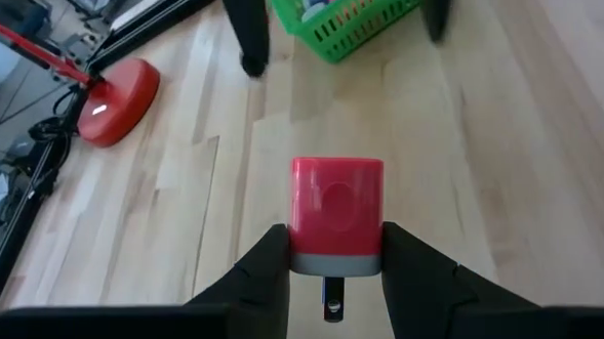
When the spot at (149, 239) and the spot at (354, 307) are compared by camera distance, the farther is the spot at (149, 239).
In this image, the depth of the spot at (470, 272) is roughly seven centimetres.
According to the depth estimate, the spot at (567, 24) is twenty-one centimetres from the camera.
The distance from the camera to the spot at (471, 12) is twenty-five centimetres.
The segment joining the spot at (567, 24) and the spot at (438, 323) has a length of twenty-four centimetres.
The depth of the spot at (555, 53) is twenty centimetres.
